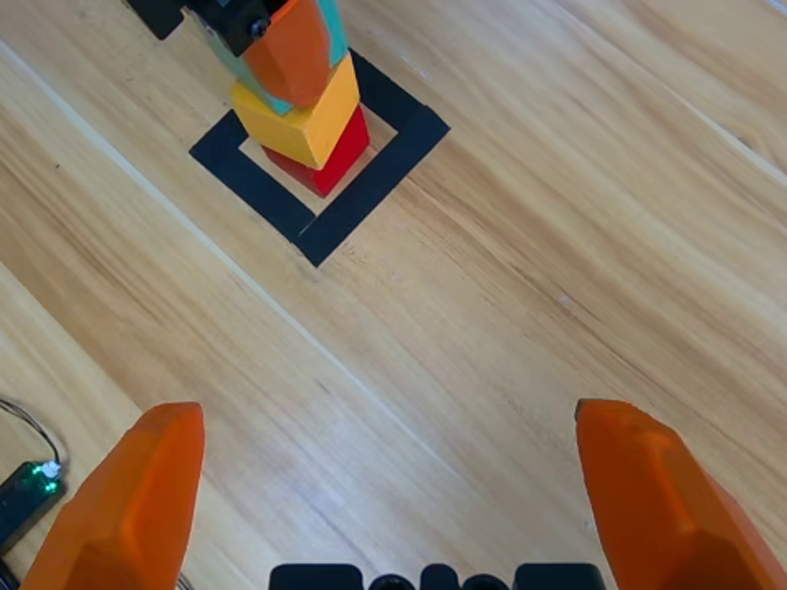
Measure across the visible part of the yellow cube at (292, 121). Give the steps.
True span ≈ 5.3 cm
Edges: (248, 133), (358, 105)
Span in pixels = √((358 - 248)² + (133 - 105)²) = 114 px
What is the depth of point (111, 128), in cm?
36.7
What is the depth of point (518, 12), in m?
0.34
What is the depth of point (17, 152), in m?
0.37
